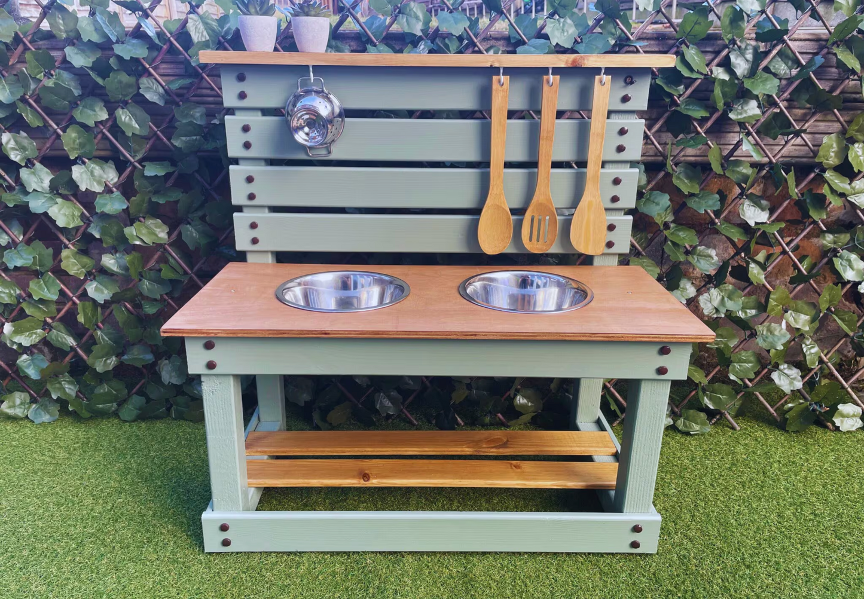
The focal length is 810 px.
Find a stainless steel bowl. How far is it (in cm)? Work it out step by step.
Pixel: (524, 291)
Edge pixels: (459, 288), (592, 295)
Apparent size = √((592 - 459)² + (295 - 288)²) = 133 px
Real size ≈ 22.1 cm
Depth = focal length · real size / apparent size = 810 · 22.1 / 133 = 134.6 cm
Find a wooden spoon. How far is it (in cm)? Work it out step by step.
Pixel: (496, 199)
Edge pixels: (494, 253), (501, 77)
Apparent size = √((501 - 494)² + (253 - 77)²) = 176 px
Real size ≈ 29.7 cm
Depth = focal length · real size / apparent size = 810 · 29.7 / 176 = 136.7 cm
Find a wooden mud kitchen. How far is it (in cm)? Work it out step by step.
Pixel: (434, 298)
Edge pixels: (429, 55), (438, 548)
Apparent size = √((438 - 429)² + (548 - 55)²) = 493 px
Real size ≈ 80.6 cm
Depth = focal length · real size / apparent size = 810 · 80.6 / 493 = 132.4 cm
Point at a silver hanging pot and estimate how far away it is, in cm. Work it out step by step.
Pixel: (314, 116)
Edge pixels: (305, 77), (323, 155)
Apparent size = √((323 - 305)² + (155 - 77)²) = 80 px
Real size ≈ 12.9 cm
Depth = focal length · real size / apparent size = 810 · 12.9 / 80 = 130.6 cm
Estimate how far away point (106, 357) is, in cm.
155.3
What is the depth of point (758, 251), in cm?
154.2
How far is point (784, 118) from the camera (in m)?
1.44
